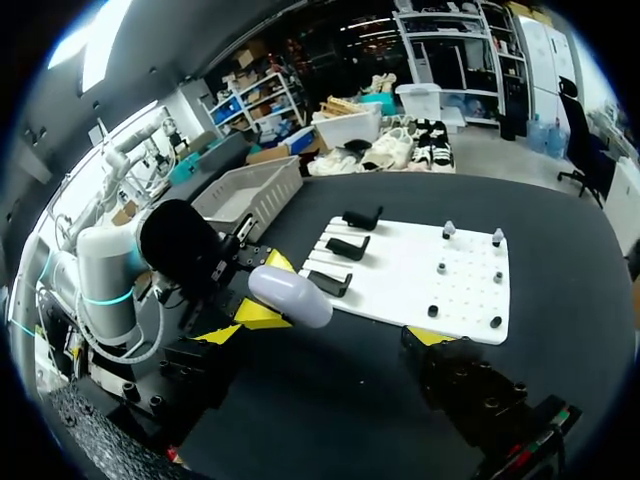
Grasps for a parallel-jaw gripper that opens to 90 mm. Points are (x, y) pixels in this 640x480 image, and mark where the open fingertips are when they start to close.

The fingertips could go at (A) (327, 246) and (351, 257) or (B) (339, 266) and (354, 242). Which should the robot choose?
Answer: B

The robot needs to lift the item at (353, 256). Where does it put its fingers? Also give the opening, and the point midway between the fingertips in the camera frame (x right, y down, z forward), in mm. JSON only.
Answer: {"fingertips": [[343, 268], [354, 241]], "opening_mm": 52, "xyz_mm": [36, 5, 303]}

